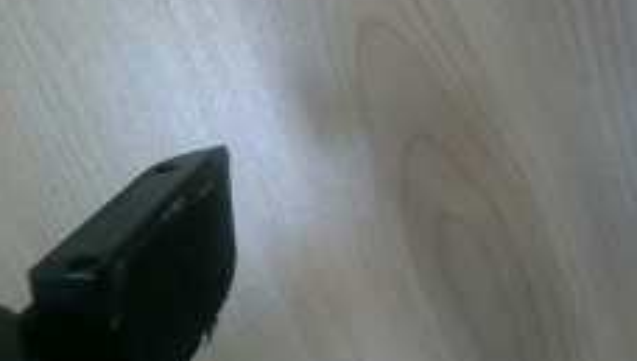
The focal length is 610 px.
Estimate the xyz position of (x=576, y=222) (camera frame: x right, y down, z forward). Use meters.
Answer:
(0.065, 0.011, 0.146)

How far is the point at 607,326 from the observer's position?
15.2 cm

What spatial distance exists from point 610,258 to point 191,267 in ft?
0.361

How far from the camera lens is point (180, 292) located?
3.31 inches

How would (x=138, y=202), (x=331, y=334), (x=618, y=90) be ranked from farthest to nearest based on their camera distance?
1. (x=331, y=334)
2. (x=618, y=90)
3. (x=138, y=202)

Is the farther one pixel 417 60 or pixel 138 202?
pixel 417 60

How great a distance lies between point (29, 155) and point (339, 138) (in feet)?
0.245

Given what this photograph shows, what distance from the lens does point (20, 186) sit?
6.26 inches

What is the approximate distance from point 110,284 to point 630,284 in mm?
131

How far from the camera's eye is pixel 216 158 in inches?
3.83

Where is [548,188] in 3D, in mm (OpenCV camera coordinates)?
(57, 2, 145)

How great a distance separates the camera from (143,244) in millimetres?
74

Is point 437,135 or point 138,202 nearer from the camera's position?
point 138,202

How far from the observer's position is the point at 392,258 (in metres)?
0.154

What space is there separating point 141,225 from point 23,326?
0.61 inches

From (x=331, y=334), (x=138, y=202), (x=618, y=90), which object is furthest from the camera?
(x=331, y=334)

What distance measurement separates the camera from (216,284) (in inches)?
3.80

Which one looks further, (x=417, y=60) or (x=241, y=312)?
(x=241, y=312)

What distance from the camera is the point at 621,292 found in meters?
0.149

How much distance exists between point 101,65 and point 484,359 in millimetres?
120

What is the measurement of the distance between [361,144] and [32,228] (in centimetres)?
8.4

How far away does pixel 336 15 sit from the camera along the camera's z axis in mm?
141

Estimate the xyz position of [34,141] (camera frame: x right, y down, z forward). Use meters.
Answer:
(-0.067, -0.010, 0.156)
